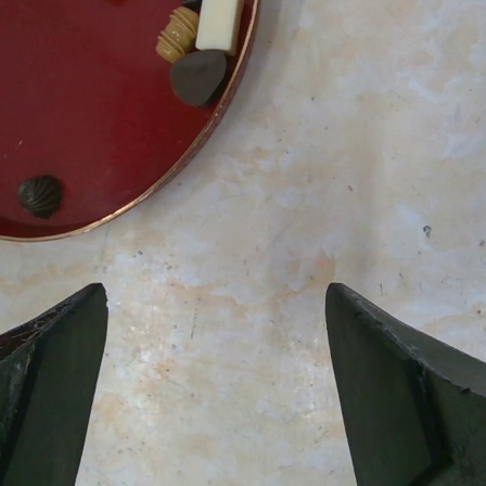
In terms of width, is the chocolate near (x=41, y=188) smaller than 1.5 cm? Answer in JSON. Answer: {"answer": false}
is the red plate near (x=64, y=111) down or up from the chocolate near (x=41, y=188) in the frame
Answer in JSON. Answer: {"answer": "up"}
